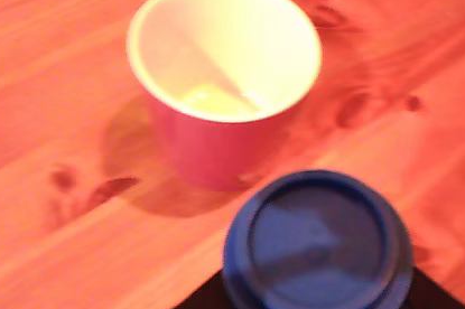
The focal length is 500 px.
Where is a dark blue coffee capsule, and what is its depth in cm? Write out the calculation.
Pixel: (317, 253)
Opposite edges: (223, 260), (411, 260)
Span in the image = 411 - 223 = 188 px
Actual span ≈ 3.5 cm
Distance from the camera = focal length · actual span / span in the image = 500 · 3.5 / 188 = 9.3 cm
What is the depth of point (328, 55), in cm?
33.6
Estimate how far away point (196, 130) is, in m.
0.21
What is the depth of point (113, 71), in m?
0.30
